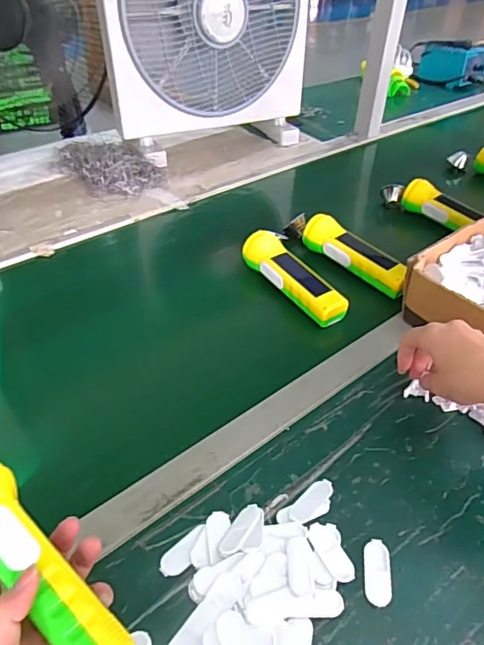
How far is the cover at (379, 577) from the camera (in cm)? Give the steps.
Edges: (376, 539), (378, 608)
Real size ≈ 5.5 cm
Size in pixels = √((378 - 376)² + (608 - 539)²) = 69 px
Focal length ≈ 500 px
Distance = focal length · real size / size in pixels = 500 · 5.5 / 69 = 39.9 cm
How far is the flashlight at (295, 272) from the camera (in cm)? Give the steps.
Edges: (247, 237), (344, 317)
Real size ≈ 16.3 cm
Size in pixels = √((344 - 247)² + (317 - 237)²) = 126 px
Distance = focal length · real size / size in pixels = 500 · 16.3 / 126 = 64.7 cm
